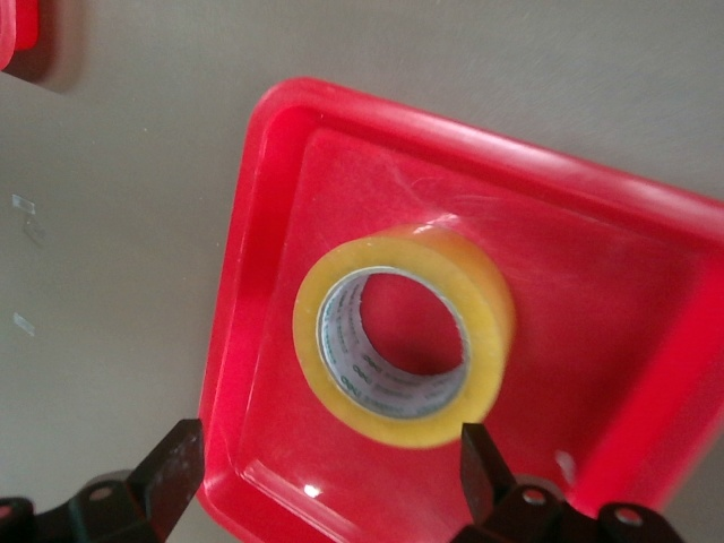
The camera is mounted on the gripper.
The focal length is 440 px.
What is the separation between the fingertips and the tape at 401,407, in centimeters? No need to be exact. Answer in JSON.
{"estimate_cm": 8}
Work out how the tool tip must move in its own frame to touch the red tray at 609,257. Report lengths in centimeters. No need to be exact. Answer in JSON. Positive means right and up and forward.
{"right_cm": 13, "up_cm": 6, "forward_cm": 5}
